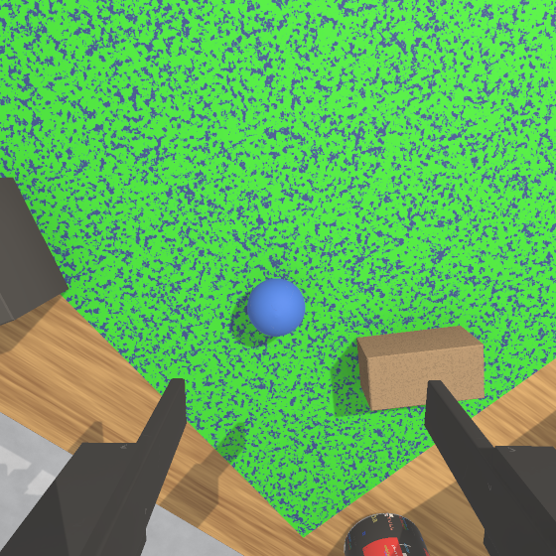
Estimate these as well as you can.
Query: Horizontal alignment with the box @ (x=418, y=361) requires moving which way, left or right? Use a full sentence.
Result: To center on the box @ (x=418, y=361), the arm must translate right.
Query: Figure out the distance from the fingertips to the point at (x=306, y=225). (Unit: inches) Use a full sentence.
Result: The point at (x=306, y=225) is located 6.5in from the end effector's fingertips.
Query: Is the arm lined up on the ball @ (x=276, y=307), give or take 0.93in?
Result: Yes
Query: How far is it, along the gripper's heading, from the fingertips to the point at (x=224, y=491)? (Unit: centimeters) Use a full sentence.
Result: For the fingertips to be even with the point at (x=224, y=491), the arm must advance 15.8cm.
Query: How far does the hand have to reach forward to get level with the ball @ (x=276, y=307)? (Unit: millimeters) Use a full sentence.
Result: In the gripper's forward direction, the gap from the tips to the ball @ (x=276, y=307) measures 116mm.
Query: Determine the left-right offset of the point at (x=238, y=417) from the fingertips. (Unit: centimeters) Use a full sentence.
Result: Compared with the fingertips, the point at (x=238, y=417) sits off to the side by 4.2cm to the left.
